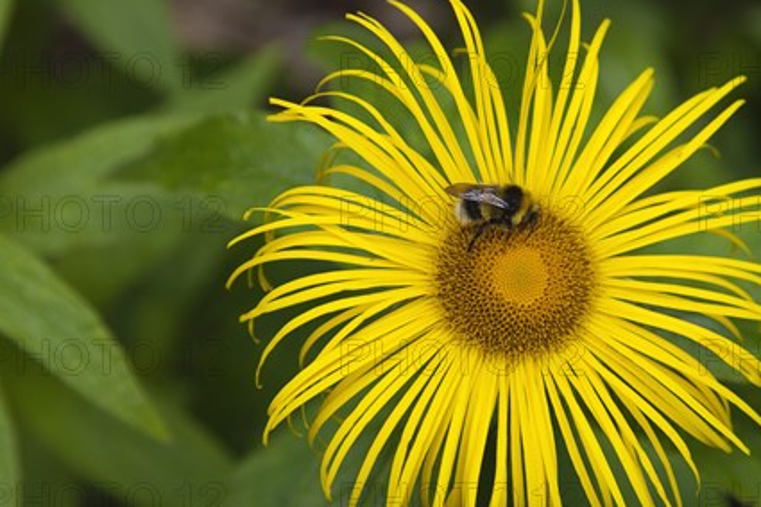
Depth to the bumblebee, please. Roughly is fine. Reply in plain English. From the lens, the bumblebee is about 31 centimeters away.
